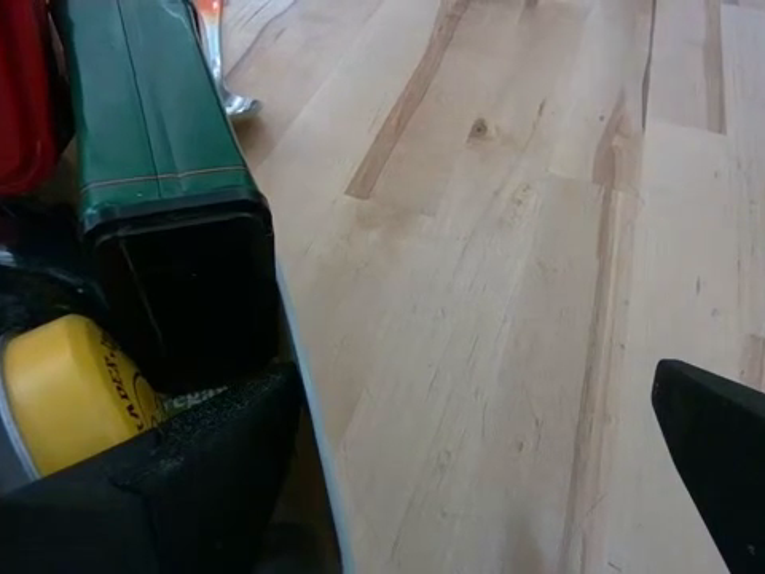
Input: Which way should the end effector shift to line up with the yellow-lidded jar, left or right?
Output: left
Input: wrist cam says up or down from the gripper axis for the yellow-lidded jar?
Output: up
